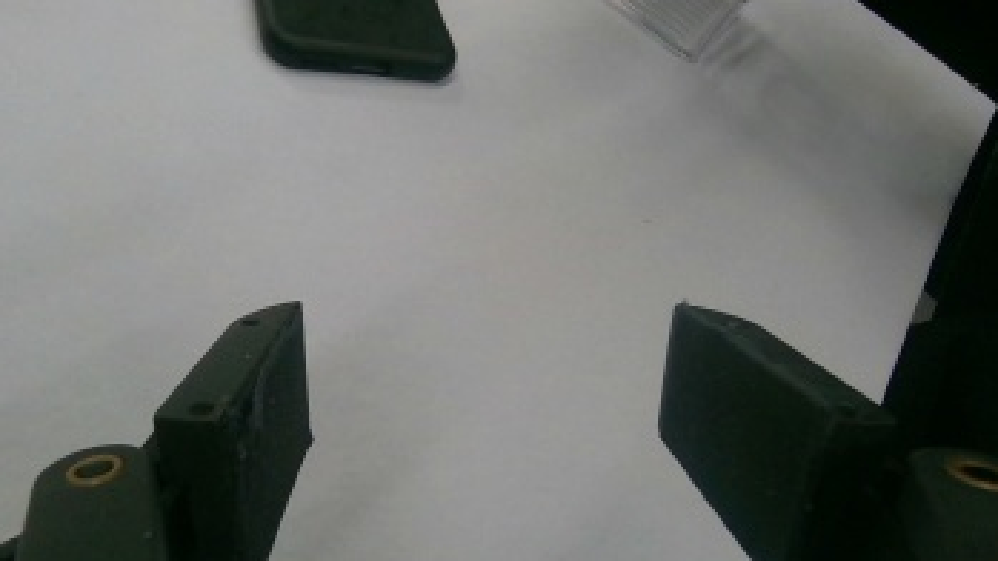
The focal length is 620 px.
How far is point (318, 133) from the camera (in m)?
0.215
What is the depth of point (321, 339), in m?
0.177
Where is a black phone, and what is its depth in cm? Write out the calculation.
Position in the image: (356, 35)
Edges: (261, 40), (450, 40)
Span in pixels = 450 − 261 = 189 px
Actual span ≈ 7.5 cm
Distance from the camera = focal length × actual span / span in pixels = 620 × 7.5 / 189 = 24.6 cm
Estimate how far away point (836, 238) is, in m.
0.284
